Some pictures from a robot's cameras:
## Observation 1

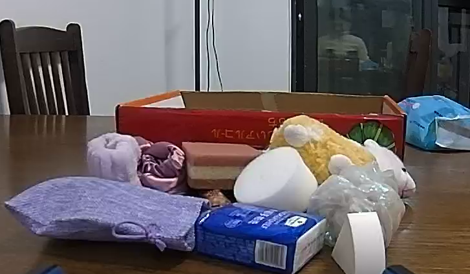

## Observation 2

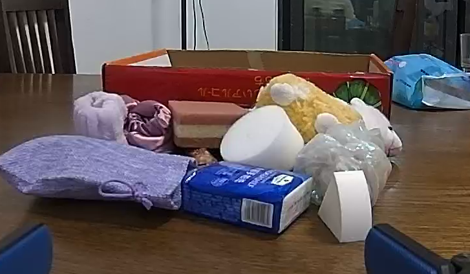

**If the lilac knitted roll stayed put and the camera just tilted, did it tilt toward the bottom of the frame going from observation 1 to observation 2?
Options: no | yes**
yes

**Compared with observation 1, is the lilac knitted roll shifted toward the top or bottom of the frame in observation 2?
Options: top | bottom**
top

